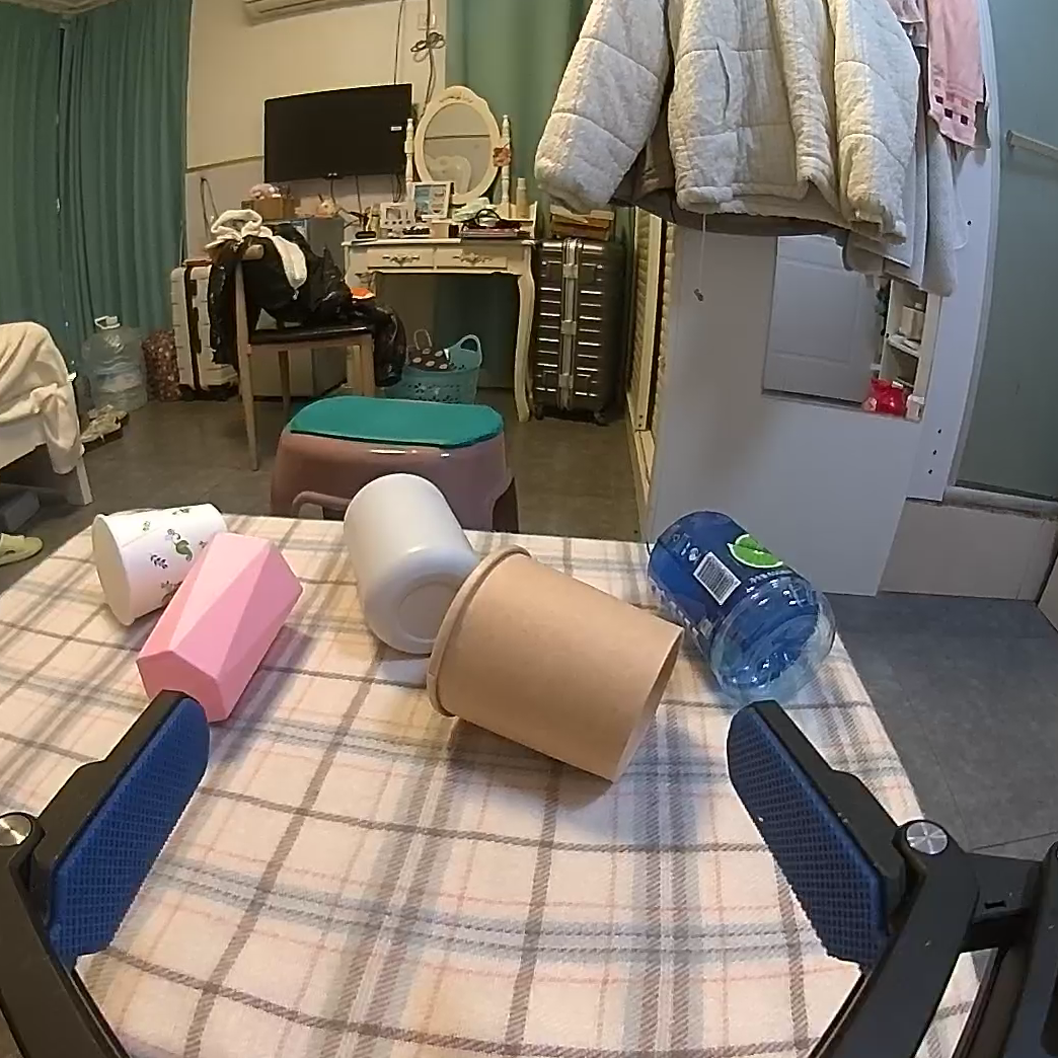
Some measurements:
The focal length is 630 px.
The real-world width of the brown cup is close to 0.09 m.
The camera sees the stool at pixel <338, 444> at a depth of 0.82 m.
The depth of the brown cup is 0.24 m.
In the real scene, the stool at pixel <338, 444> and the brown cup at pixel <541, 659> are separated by 0.63 m, point to point.
